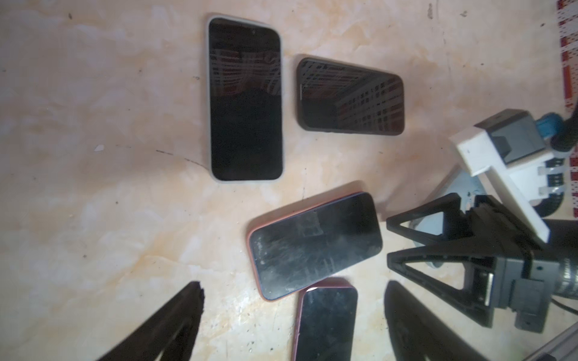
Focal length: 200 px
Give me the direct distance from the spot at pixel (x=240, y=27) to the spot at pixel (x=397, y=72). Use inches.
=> Roughly 8.2 in.
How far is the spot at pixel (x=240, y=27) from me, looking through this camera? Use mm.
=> Somewhere near 199 mm.
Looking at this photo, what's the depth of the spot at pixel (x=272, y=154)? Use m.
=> It's 0.209 m away.
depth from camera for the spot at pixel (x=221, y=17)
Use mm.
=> The camera is 193 mm from the spot at pixel (x=221, y=17).
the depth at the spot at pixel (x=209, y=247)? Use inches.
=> 7.8 in, roughly.
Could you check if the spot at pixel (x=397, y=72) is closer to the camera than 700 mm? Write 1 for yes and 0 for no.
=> 1
